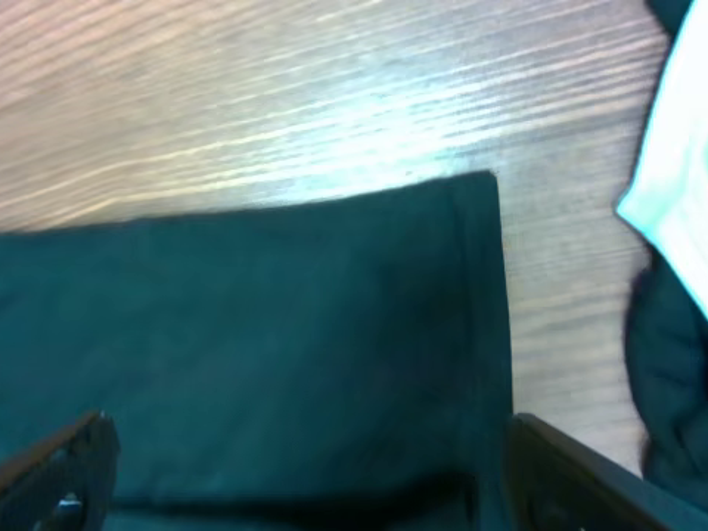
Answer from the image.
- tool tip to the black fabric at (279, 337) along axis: 156 mm.
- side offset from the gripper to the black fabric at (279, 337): Left: 16 mm.
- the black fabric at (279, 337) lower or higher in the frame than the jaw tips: Higher.
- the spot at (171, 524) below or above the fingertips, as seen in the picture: Below.
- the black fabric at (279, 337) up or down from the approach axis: Down.
